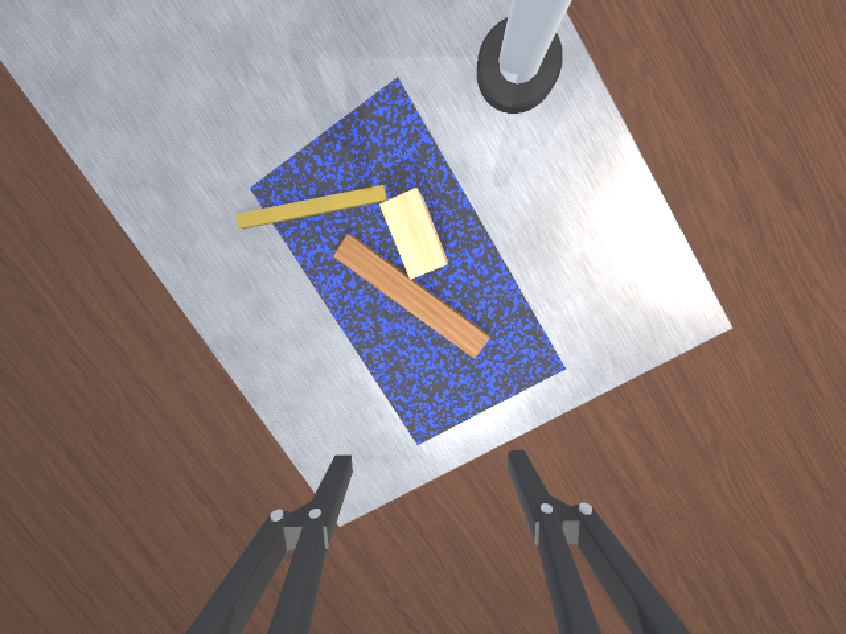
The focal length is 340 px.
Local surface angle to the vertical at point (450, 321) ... 89°
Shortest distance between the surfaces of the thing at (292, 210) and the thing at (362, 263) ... 3 cm
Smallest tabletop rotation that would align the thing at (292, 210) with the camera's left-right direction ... 10°
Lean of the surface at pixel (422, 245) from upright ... 90°
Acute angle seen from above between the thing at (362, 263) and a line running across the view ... 36°
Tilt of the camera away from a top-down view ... 12°
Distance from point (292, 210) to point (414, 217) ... 17 cm
